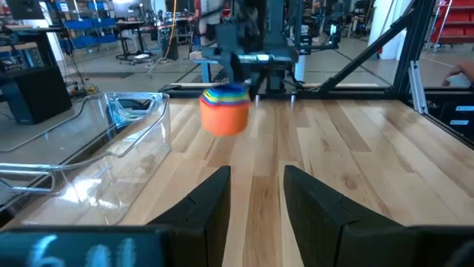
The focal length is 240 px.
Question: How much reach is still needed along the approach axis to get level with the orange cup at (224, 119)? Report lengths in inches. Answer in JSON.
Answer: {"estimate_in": 10.7}

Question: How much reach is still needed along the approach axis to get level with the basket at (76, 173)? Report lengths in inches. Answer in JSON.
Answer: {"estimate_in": 5.6}

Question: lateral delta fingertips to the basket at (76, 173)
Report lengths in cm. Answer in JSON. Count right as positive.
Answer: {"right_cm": -19.5}

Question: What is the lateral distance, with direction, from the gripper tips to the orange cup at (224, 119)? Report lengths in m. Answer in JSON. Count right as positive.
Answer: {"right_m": -0.033}

